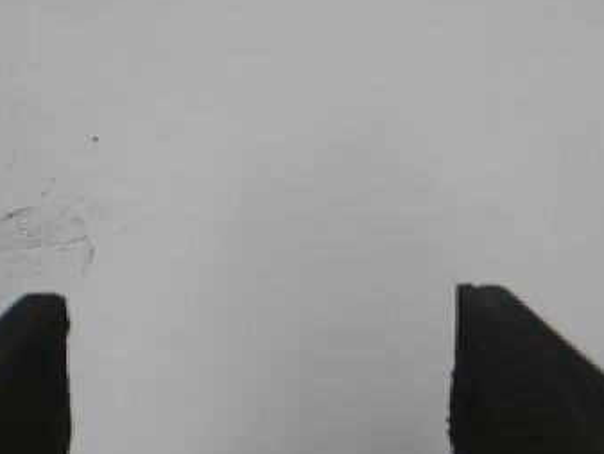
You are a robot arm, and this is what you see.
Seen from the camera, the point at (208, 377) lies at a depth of 369 millimeters.
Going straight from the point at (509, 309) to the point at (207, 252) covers 298 millimeters.
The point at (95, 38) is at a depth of 469 millimeters.
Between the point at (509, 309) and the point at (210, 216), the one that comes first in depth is the point at (509, 309).
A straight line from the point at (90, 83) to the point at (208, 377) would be 175 millimeters long.
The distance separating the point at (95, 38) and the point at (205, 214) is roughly 129 millimeters.
